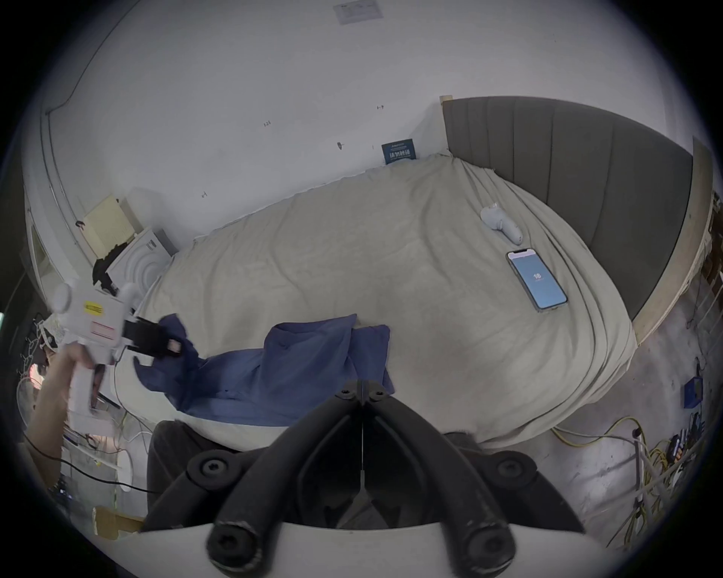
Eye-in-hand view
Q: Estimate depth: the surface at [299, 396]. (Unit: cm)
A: ~27.3 cm
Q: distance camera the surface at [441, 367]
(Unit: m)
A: ~0.268 m
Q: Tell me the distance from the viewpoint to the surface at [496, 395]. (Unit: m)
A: ~0.217 m
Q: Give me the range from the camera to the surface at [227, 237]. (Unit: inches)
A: ~37.5 in
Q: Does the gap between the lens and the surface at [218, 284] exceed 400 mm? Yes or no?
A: Yes
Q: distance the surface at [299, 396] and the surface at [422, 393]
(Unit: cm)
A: ~17.0 cm
